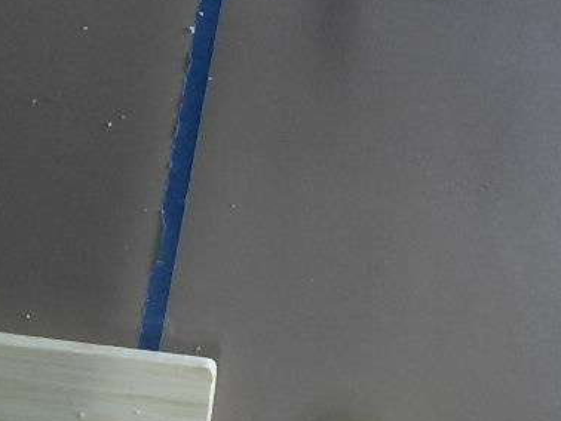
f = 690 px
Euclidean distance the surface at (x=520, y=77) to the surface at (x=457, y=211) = 71 mm
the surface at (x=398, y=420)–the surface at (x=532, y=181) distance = 134 mm
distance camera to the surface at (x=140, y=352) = 324 mm
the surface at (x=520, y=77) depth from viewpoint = 324 mm
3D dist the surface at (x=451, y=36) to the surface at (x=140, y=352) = 209 mm
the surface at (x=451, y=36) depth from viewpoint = 323 mm
